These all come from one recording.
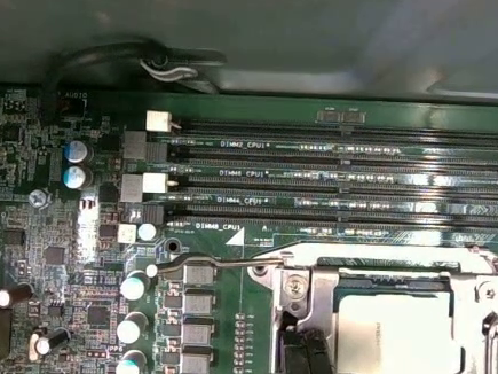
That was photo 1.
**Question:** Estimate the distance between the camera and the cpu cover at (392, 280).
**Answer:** Around 0.162 meters.

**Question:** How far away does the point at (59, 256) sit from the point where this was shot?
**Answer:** 0.168 meters.

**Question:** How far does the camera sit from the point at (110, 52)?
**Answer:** I'd estimate 0.124 meters.

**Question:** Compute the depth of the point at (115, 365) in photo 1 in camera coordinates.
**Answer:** Roughly 0.168 meters.

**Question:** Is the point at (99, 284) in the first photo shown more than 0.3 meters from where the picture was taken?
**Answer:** no

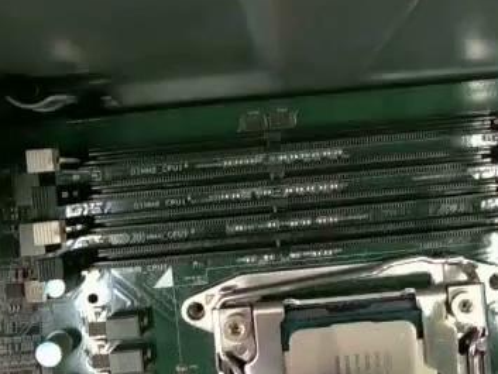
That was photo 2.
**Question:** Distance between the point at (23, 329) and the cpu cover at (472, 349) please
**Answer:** The distance is about 0.139 meters.

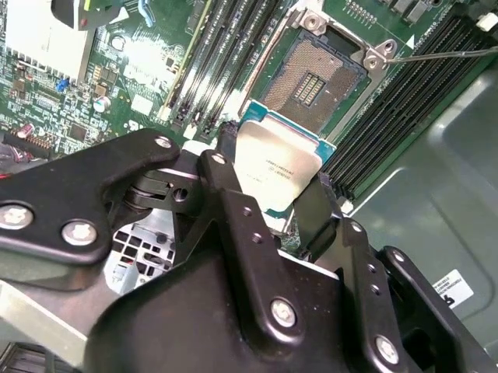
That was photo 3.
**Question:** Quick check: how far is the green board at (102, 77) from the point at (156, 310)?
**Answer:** ~0.194 meters

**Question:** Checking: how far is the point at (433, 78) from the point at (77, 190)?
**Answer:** That's roughly 0.217 meters.

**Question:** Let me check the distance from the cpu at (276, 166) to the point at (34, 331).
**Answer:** Roughly 0.111 meters in a straight line.

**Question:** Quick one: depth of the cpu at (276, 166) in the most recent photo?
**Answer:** It's 0.148 meters away.

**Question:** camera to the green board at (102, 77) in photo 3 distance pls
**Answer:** I'd estimate 0.206 meters.

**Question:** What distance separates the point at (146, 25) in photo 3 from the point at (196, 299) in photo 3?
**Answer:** Roughly 0.181 meters in a straight line.

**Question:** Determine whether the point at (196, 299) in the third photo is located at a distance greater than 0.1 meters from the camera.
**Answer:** no

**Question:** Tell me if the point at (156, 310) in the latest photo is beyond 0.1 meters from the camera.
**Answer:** no

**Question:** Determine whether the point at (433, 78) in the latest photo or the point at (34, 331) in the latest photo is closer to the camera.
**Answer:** The point at (34, 331) in the latest photo.

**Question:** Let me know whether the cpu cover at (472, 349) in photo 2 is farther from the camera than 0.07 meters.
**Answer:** yes

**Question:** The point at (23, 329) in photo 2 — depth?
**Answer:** 0.180 meters from the camera.

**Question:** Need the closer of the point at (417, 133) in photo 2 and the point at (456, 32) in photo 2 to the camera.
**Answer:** the point at (456, 32) in photo 2

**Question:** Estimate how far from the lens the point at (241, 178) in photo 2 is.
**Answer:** Around 0.172 meters.

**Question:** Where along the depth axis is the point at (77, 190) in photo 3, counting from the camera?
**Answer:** 0.071 meters from the camera.

